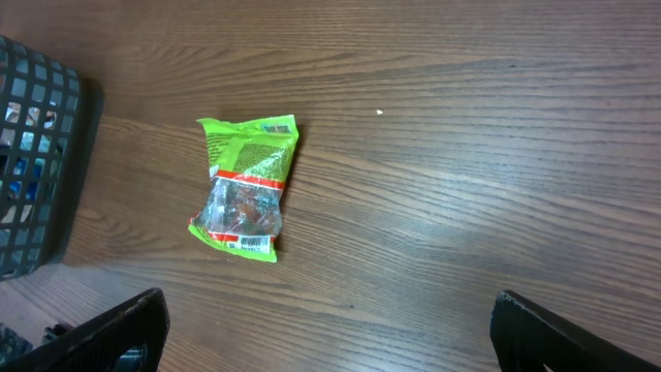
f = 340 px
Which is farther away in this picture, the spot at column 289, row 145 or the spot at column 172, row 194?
spot at column 172, row 194
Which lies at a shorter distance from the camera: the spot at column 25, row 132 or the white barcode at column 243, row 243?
white barcode at column 243, row 243
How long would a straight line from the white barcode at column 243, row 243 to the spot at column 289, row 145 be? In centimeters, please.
13.0
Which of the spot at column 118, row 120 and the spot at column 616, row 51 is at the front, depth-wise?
spot at column 616, row 51
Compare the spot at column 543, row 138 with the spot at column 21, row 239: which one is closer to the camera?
spot at column 543, row 138
